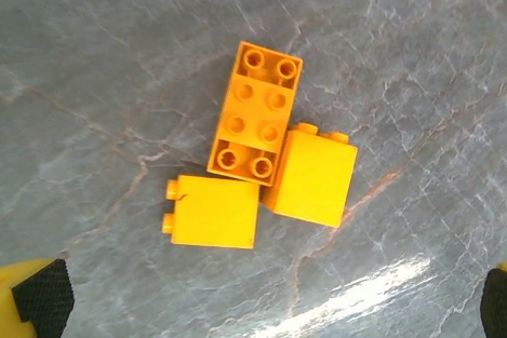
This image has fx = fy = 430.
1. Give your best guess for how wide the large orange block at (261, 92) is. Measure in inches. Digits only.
1.2
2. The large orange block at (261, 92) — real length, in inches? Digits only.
2.5
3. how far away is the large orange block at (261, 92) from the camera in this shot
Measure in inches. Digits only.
7.9
